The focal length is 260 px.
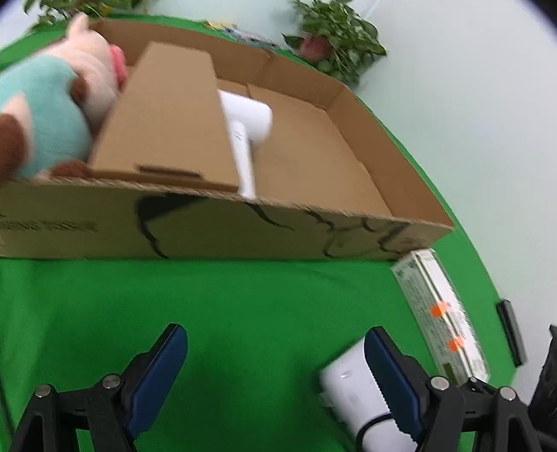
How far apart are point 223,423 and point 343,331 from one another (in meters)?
0.113

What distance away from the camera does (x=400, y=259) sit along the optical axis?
0.869ft

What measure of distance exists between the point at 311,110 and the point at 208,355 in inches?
16.84

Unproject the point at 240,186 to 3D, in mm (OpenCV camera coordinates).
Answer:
(-19, -20, 129)

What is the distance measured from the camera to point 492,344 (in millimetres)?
313

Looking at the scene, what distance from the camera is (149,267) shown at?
146 mm

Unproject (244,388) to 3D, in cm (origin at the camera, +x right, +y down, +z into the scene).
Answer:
(-1.9, 9.1, 12.7)

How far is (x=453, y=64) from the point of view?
0.562 meters

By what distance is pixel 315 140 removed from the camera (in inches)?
14.21

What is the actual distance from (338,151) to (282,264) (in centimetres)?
24.5

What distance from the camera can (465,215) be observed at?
56.9 cm

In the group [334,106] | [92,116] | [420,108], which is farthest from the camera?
[420,108]

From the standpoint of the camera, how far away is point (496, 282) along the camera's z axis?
47.3 centimetres

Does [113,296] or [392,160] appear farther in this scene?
[392,160]

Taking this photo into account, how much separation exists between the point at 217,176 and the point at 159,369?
89 millimetres

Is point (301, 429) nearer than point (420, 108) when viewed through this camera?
Yes

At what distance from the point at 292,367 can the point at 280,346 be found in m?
0.016

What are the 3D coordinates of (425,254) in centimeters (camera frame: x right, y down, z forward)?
(16.1, 2.8, 25.5)

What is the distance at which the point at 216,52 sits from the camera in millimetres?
335

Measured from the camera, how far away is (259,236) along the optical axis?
0.509 ft

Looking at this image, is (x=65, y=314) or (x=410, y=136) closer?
(x=65, y=314)

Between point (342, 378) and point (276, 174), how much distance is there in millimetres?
199

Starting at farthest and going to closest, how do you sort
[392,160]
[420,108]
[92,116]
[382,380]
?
[420,108] > [392,160] > [92,116] > [382,380]
